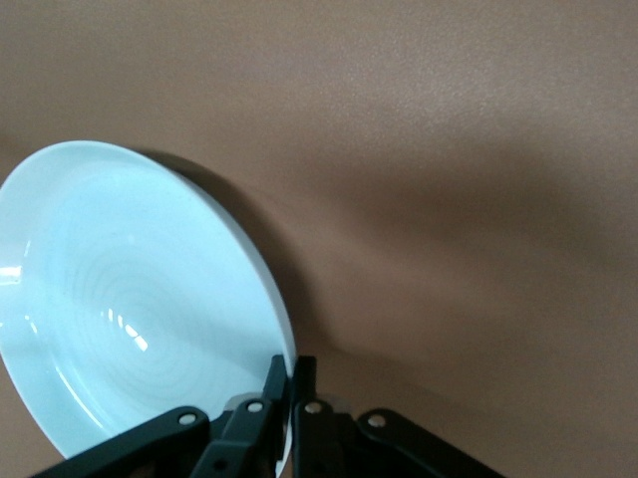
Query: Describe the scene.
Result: A shiny white round dish sits at the left on a plain tan surface. Black gripper fingers meet at its rim near the bottom of the view, and soft shadows fall across the surface to the right.
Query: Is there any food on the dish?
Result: No, the dish is empty.
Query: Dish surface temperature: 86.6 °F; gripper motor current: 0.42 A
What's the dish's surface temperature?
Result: 86.6 °F
Query: Which is farther away in this picture, the spot at pixel (x=271, y=213) or the plate located at (x=131, y=319)?
Result: The plate located at (x=131, y=319) is more distant.
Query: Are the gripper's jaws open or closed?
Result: Nearly closed, on the dish's rim
Query: How far does the spot at pixel (x=62, y=311) lie from the point of view of this shot in inches?
Result: Maybe 8.4 inches.
